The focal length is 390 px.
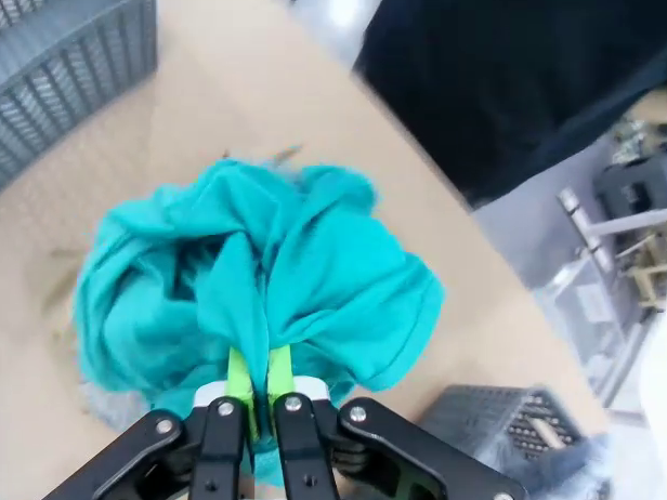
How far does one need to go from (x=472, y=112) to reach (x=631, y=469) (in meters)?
1.748

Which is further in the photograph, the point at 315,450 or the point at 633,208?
the point at 633,208

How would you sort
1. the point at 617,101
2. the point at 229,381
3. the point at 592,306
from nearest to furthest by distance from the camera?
the point at 229,381
the point at 617,101
the point at 592,306

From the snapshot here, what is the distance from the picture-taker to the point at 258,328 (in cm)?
13.0

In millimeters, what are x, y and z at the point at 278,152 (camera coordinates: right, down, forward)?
(-54, -96, 376)

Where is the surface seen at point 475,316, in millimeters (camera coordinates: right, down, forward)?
(156, 72, 408)

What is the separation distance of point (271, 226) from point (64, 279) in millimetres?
255

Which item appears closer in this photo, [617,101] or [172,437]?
[172,437]

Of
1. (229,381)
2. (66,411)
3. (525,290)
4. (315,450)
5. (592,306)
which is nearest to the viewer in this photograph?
(315,450)

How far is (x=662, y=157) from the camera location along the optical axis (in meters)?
1.403

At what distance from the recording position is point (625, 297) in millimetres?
1726

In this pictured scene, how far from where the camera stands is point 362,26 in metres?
1.509

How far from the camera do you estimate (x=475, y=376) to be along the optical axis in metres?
0.397

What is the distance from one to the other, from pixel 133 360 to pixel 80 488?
78mm

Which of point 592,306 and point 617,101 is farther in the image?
point 592,306

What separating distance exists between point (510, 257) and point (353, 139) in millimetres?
1339

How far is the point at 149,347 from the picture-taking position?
0.140 metres

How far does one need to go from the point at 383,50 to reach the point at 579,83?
0.903ft

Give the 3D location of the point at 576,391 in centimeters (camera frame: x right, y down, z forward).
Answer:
(33.1, 19.0, 43.9)

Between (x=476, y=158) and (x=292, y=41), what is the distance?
0.270 m

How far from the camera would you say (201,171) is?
0.352m

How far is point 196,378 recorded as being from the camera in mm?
142

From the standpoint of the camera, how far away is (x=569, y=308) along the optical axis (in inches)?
60.46
